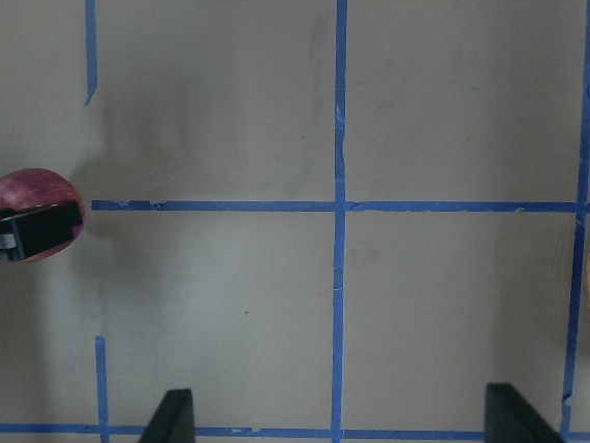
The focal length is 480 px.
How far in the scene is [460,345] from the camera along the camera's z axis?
48.3 cm

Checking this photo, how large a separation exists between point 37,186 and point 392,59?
0.334 metres

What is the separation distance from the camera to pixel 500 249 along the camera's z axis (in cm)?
47.1

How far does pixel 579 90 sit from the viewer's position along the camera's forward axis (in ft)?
1.482

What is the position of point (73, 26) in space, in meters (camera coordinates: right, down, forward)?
(-0.211, -0.187, 0.461)

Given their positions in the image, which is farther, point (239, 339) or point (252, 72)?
point (239, 339)

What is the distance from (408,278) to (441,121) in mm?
156

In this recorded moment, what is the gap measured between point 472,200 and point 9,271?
47.0cm

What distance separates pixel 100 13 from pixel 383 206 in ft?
1.075

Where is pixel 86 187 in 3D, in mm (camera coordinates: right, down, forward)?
(-207, -34, 478)

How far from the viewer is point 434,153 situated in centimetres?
46.3

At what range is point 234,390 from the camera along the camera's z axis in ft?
1.626

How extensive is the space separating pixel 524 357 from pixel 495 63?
0.293m

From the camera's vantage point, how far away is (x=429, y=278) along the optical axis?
18.76 inches

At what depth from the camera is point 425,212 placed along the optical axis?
1.539 ft

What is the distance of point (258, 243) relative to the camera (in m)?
0.478

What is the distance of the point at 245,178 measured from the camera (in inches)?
18.56

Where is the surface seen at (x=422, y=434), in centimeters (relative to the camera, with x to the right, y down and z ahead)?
(13.2, 22.1, 49.5)

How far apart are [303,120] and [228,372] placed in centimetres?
26.6
